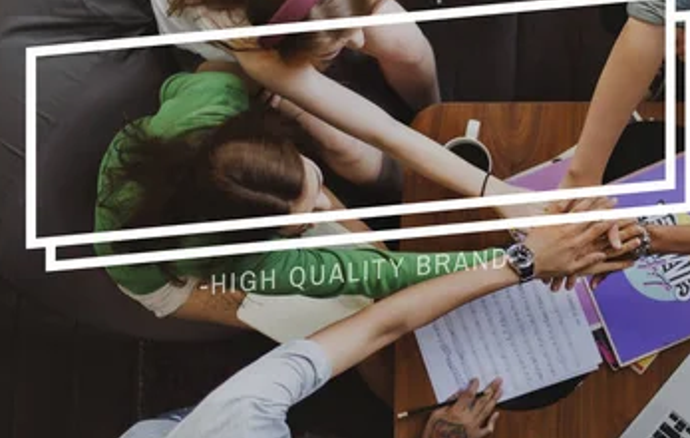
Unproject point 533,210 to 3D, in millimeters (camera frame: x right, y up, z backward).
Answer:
(281, 13, -1459)

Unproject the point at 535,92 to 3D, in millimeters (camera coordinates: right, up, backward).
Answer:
(405, 267, -2063)

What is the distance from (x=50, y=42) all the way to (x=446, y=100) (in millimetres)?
796

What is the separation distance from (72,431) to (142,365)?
21 cm

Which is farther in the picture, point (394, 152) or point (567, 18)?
point (567, 18)

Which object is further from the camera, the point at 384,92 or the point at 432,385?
the point at 384,92

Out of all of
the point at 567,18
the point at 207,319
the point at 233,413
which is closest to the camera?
the point at 233,413

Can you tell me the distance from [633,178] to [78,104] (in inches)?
33.3

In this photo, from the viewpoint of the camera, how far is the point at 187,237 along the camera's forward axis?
1331 mm

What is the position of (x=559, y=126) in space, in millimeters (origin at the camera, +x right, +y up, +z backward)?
(325, 139, -1472)

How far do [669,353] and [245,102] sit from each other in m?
0.74

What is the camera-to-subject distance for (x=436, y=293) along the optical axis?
1.46 meters

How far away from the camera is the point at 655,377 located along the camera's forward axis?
1.46 meters

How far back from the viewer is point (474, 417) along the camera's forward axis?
144 cm

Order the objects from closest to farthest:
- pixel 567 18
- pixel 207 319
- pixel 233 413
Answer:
pixel 233 413 → pixel 207 319 → pixel 567 18

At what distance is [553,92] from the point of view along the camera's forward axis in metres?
2.05

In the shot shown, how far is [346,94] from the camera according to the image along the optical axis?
5.10 feet

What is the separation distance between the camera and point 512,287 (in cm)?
148

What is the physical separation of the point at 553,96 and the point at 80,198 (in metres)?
1.00

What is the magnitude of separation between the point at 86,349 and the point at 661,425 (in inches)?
49.2

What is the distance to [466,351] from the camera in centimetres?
149

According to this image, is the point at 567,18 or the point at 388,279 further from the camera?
the point at 567,18

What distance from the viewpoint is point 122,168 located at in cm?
142
